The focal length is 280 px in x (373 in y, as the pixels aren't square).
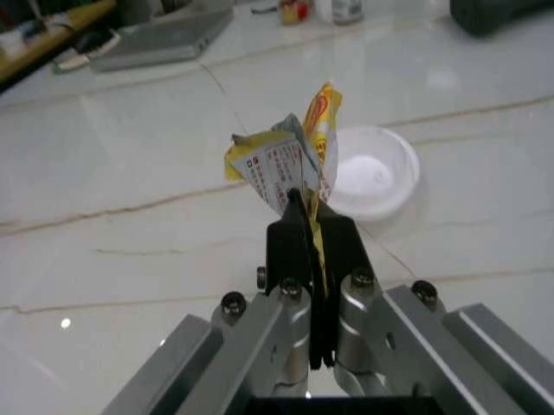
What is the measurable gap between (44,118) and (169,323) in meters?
0.56

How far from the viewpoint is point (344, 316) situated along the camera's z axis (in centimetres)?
8.9

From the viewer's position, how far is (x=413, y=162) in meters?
0.26

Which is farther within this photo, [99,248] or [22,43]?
[22,43]

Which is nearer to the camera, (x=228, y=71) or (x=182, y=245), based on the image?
(x=182, y=245)

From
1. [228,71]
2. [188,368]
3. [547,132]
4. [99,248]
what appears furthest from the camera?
[228,71]

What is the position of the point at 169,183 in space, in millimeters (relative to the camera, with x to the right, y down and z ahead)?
(-123, -23, 332)

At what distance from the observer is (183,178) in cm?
33.2

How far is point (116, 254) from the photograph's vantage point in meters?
0.28

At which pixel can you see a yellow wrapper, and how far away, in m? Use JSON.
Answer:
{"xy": [290, 150], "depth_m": 0.137}

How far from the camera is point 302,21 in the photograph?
0.55 metres

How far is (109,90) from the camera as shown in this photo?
0.57m

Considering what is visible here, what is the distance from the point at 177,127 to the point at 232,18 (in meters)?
0.36

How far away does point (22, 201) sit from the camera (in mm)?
391

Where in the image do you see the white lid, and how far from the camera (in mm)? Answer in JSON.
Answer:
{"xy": [374, 171], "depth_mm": 263}

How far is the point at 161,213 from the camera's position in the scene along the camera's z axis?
0.993 feet

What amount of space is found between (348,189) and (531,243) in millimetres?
132

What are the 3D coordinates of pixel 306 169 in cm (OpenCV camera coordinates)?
(1.6, -1.5, 13.4)

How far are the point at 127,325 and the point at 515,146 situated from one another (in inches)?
13.85
